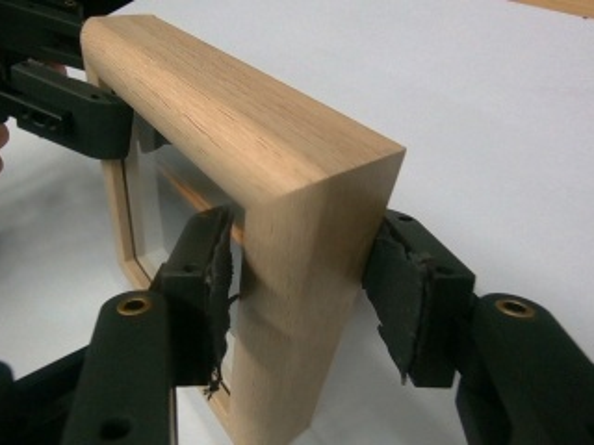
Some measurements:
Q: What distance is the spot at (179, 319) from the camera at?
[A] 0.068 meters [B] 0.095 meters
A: A
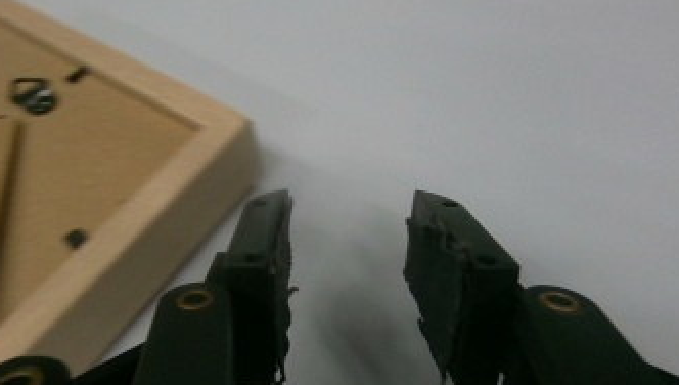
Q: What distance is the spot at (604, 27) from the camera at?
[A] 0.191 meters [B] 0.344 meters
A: A
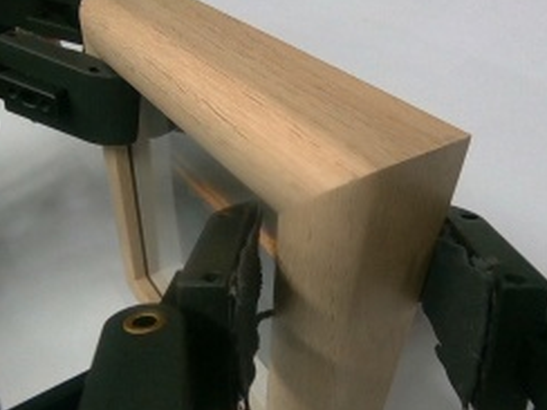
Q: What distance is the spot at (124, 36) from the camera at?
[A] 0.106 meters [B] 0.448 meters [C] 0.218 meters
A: A
